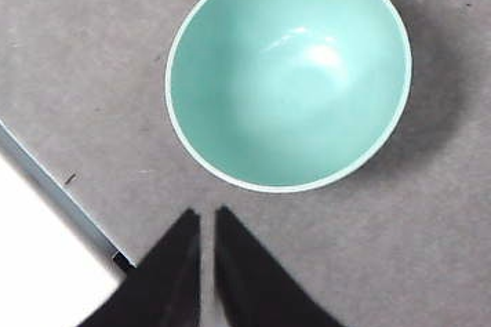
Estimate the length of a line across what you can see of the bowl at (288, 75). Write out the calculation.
Actual span ≈ 11.6 cm
Edges: (166, 74), (410, 74)
Apparent span = 410 - 166 = 244 px
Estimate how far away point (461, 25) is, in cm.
33.3
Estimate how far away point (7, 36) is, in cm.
43.2
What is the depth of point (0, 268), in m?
0.374
